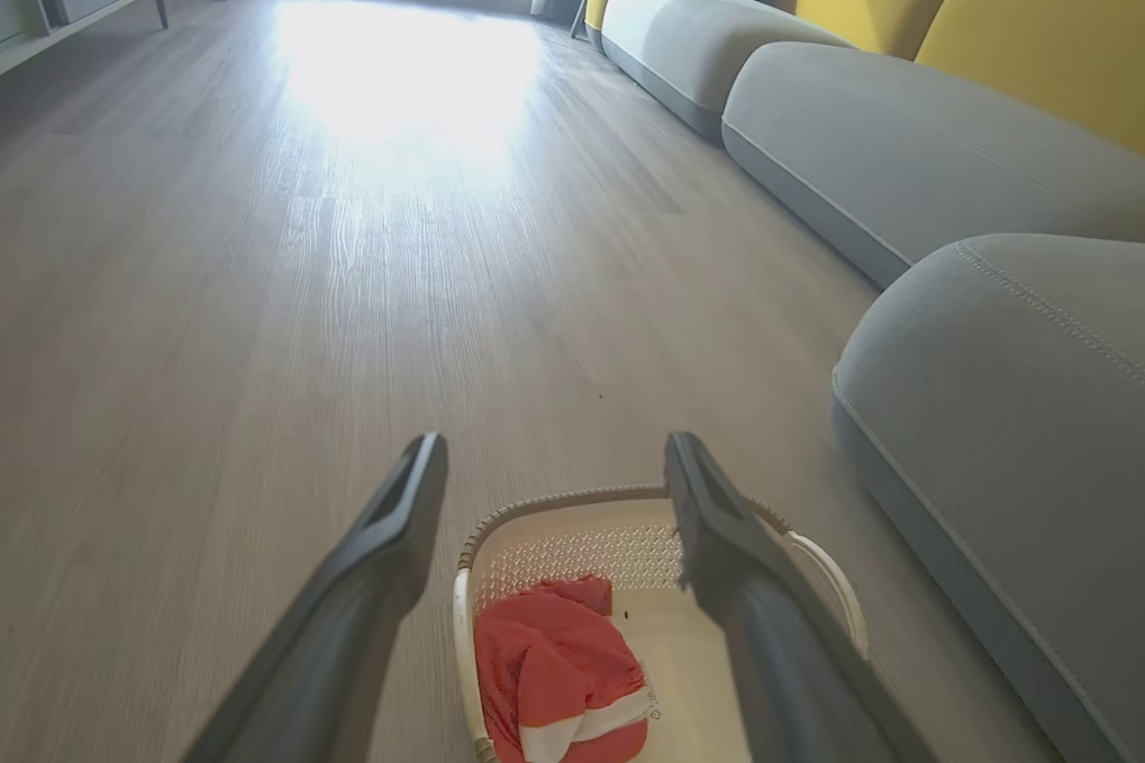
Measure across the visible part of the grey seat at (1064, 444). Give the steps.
True size ≈ 49.6 cm
Edge pixels: (1064, 238), (1064, 754)
Size in the image = 754 − 238 = 516 px
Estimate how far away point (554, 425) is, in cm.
74.4
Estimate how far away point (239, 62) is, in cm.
169.1
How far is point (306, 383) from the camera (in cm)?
73.1
